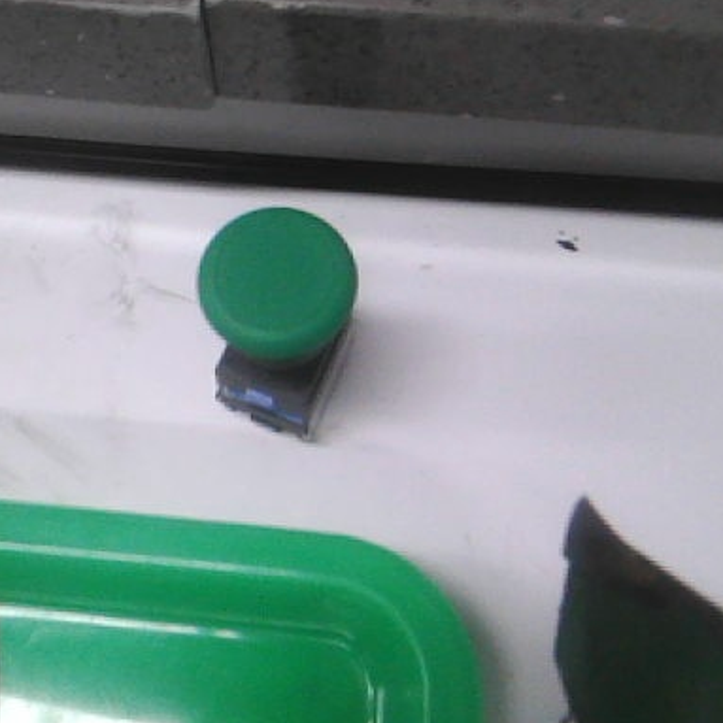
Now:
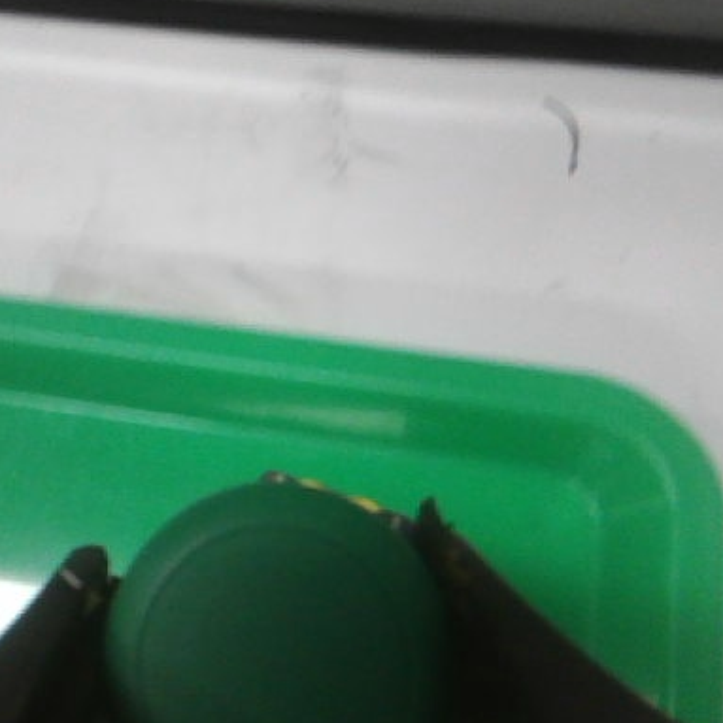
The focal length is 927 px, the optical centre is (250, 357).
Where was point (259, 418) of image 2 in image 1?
[31, 588]
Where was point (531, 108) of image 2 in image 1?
hidden
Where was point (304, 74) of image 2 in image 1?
[93, 212]
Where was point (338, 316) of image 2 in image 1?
[122, 468]
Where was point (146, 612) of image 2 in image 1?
moved
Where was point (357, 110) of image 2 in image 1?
[145, 248]
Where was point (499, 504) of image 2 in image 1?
[280, 666]
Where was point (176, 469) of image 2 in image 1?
out of view
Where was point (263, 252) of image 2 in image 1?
[47, 402]
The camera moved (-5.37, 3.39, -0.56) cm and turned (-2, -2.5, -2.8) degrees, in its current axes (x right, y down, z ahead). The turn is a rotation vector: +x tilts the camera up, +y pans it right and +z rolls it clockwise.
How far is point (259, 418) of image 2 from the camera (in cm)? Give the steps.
In image 1: (31, 588)
Lens distortion: small
With the camera's turn undone = (31, 588) rotated by (2, 2.5, 2.8) degrees = (65, 542)
Disparity in x = 65 - 259 = -194 px
Pixels from centre = 65 - 250 = -185 px
Depth = (focal length * move right - pixels from centre * move ahead) / disparity = (927 * (-5.37) - (-185) * (-0.56)) / (-194) = (-4977.99 - 103.6) / (-194) = -5081.59 / (-194) = 26.2 cm
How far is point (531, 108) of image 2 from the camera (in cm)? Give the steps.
In image 1: hidden, so can't triangulate
Estimated depth: about 29.8 cm
